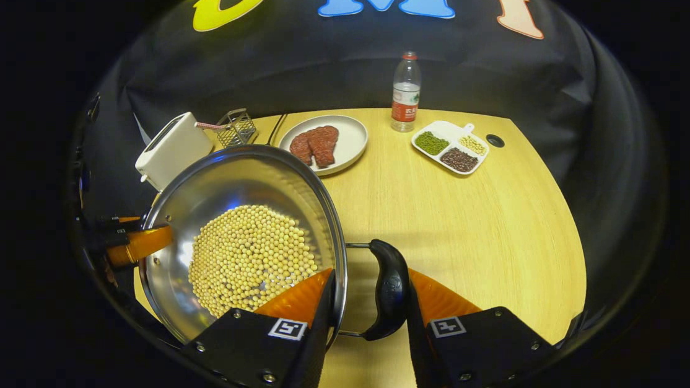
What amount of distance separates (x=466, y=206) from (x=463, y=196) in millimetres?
24

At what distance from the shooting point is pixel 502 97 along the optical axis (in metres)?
0.381

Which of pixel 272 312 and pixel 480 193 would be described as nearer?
pixel 272 312

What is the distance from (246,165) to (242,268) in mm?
127

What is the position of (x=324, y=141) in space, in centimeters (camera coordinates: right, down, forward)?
(-4.7, -13.0, 41.5)

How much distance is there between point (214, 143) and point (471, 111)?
80.6 cm

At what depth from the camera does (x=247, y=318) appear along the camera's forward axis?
0.063m

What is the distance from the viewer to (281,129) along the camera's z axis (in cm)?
50.8

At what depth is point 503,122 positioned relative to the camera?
43.0cm

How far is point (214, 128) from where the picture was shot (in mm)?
392

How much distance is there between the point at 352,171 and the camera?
380 mm

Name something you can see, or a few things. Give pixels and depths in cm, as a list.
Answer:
- divided dish [451, 146]: 36.7 cm
- pot [244, 178]: 21.2 cm

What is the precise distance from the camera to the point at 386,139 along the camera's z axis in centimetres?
42.9

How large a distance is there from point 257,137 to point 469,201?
54.0cm

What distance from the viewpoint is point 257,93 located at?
1.651 feet

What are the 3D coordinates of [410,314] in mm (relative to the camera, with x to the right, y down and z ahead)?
(33, 73, 82)

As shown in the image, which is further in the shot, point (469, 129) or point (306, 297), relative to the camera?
point (469, 129)
